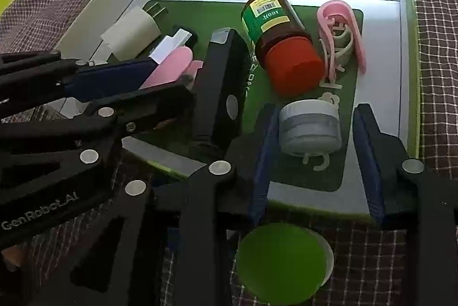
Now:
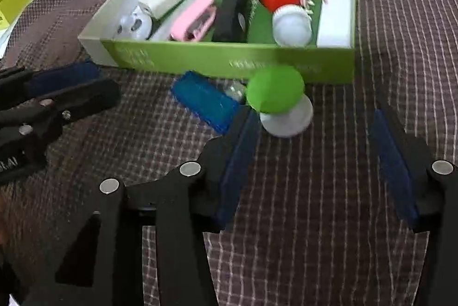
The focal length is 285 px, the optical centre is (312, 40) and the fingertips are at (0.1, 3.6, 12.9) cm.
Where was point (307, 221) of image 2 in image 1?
out of view
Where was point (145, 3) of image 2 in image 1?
[107, 40]
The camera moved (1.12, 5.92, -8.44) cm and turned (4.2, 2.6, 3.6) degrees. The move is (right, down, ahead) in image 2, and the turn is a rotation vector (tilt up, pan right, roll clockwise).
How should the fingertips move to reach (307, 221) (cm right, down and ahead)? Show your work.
In image 1: out of view, so can't triangulate
Depth by eye ≈ 12.7 cm
Right of the camera ≈ -0.3 cm
Down from the camera ≈ 9.4 cm
Offset = (right, down, depth) - fingertips = (-0.3, 9.4, 12.7) - (0.1, 3.6, 12.9) = (-0.4, 5.8, -0.2) cm
Between the fingers? no
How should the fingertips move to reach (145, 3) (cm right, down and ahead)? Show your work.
In image 1: (107, 40)
Lens distortion: too large to triangulate
Depth by eye ≈ 24.2 cm
Right of the camera ≈ -16.3 cm
Down from the camera ≈ -3.6 cm
Offset = (right, down, depth) - fingertips = (-16.3, -3.6, 24.2) - (0.1, 3.6, 12.9) = (-16.4, -7.2, 11.3) cm
Between the fingers? no
